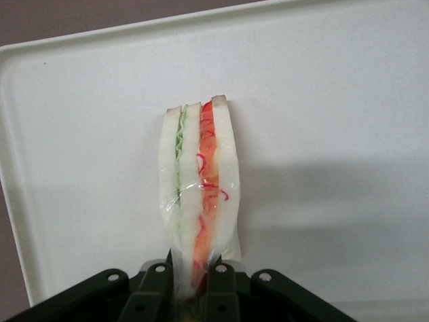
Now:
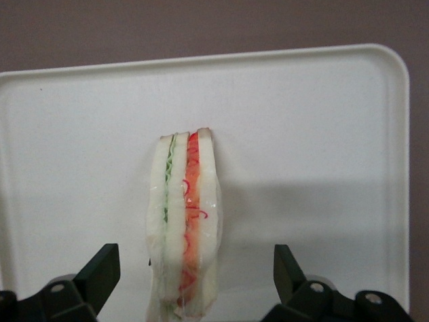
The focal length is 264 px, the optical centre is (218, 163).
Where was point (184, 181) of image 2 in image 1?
[198, 155]
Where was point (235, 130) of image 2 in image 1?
[259, 96]
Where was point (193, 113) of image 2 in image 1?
[209, 79]
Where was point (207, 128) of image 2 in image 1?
[223, 96]
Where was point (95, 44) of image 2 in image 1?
[97, 6]
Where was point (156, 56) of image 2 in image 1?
[165, 14]
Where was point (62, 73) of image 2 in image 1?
[65, 43]
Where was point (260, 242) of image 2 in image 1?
[292, 226]
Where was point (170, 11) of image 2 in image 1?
out of view
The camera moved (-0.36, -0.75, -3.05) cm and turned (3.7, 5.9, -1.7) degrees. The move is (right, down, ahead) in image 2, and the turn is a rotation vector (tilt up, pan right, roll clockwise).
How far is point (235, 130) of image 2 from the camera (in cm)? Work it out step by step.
In image 1: (259, 96)
Lens distortion: small
Without the rotation = (259, 96) rotated by (-3.7, -5.9, 1.7) degrees = (233, 115)
Disparity in y = 115 - 130 = -15 px
Pixels from centre = 115 - 163 = -48 px
Depth = (focal length * move down - pixels from centre * move ahead) / disparity = (264 * (-0.75) - (-48) * (-3.05)) / (-15) = (-198 - 146.4) / (-15) = -344.4 / (-15) = 23.0 cm
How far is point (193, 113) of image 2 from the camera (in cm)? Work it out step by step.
In image 1: (209, 79)
Lens distortion: small
Without the rotation = (209, 79) rotated by (-3.7, -5.9, 1.7) degrees = (184, 96)
Disparity in y = 96 - 113 = -17 px
Pixels from centre = 96 - 163 = -67 px
Depth = (focal length * move down - pixels from centre * move ahead) / disparity = (264 * (-0.75) - (-67) * (-3.05)) / (-17) = (-198 - 204.35) / (-17) = -402.35 / (-17) = 23.7 cm
